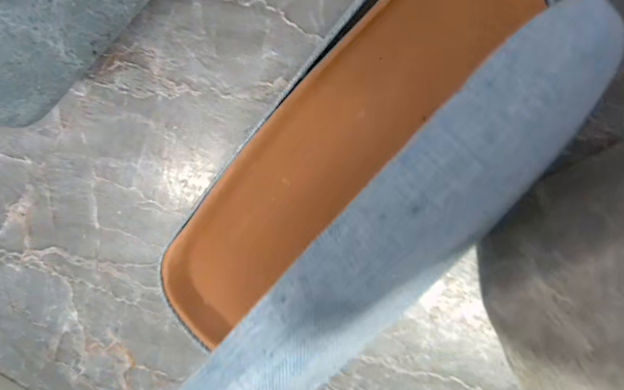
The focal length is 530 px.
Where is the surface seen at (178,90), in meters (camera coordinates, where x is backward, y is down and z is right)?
(-0.196, -0.037, -0.050)

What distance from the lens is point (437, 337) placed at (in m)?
0.198

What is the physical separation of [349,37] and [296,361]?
0.094m

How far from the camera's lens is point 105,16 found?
0.160 metres

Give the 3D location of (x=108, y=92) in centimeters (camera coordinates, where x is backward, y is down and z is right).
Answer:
(-20.3, -3.8, -7.9)

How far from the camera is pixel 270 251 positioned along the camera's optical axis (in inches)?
7.69

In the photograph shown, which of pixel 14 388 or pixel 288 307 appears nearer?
pixel 288 307

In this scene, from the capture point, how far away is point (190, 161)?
20.3cm

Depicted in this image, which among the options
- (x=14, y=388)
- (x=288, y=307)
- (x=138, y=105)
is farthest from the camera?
(x=14, y=388)

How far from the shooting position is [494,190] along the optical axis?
0.113 m

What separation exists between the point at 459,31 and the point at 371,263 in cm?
7.9

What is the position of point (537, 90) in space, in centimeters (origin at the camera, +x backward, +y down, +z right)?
(-10.4, -1.9, 4.3)

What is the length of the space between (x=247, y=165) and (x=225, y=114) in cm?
2.0

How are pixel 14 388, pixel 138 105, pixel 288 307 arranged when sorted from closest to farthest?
pixel 288 307
pixel 138 105
pixel 14 388

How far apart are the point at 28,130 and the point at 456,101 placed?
183mm

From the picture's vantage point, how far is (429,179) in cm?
11.0

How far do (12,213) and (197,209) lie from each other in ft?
0.309

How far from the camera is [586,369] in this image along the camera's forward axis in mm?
121

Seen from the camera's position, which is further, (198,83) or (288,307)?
(198,83)

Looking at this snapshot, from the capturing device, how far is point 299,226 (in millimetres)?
191

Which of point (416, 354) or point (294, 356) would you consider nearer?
point (294, 356)

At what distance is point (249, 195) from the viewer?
19.2cm

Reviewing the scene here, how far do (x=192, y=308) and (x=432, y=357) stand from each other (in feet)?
0.295
